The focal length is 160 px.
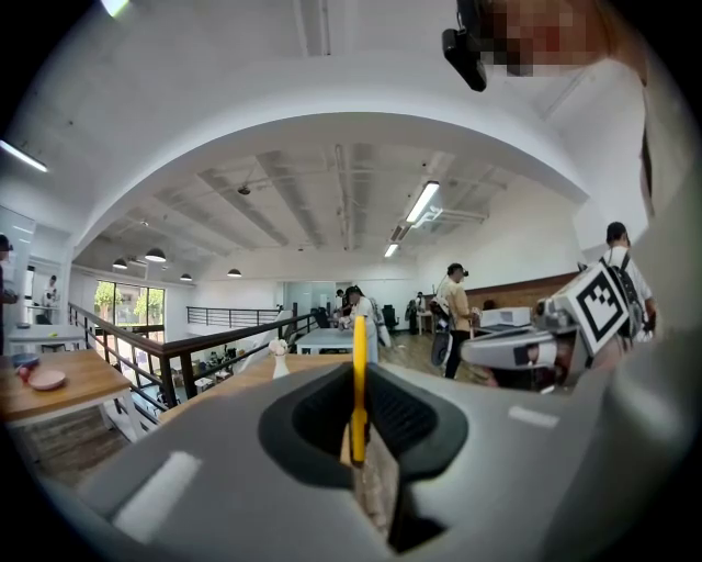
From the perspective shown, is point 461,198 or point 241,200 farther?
point 241,200

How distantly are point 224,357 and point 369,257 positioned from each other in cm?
926.4

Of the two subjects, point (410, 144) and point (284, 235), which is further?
point (284, 235)

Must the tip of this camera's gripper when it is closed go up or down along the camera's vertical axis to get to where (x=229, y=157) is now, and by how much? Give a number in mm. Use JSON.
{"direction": "up", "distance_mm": 839}

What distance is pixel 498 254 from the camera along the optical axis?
2.551 m

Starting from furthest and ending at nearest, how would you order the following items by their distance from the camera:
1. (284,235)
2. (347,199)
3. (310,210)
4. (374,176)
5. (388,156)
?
1. (284,235)
2. (310,210)
3. (347,199)
4. (374,176)
5. (388,156)

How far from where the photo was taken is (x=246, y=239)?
5370mm

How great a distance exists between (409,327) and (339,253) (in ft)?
12.364

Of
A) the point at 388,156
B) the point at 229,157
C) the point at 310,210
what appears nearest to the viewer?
the point at 229,157

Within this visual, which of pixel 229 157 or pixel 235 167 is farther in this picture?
pixel 235 167

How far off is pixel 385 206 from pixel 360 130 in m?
3.202

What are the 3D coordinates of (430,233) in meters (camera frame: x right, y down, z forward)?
(2.225, -1.409, 4.623)

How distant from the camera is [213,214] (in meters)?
3.543

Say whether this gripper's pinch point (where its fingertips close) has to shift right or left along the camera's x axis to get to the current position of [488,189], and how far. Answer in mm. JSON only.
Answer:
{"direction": "right", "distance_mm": 2416}

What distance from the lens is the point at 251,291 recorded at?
5663 millimetres

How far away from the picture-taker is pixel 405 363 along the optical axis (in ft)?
9.962

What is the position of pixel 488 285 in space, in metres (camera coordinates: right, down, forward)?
(2.745, 0.120, 2.901)

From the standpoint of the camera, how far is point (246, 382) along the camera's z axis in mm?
819

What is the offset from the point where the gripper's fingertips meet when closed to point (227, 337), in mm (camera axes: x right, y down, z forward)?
(-992, 386, 933)

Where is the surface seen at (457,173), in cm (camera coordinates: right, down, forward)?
(170.1, -178.1, 223.5)

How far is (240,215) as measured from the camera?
3875mm

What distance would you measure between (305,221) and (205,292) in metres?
5.142

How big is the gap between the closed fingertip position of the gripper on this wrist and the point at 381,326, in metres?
2.405

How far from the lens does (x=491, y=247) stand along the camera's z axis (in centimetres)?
270.9

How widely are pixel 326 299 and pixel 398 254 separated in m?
3.237

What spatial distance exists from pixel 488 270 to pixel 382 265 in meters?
3.676

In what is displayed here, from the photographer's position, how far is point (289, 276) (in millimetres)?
5834
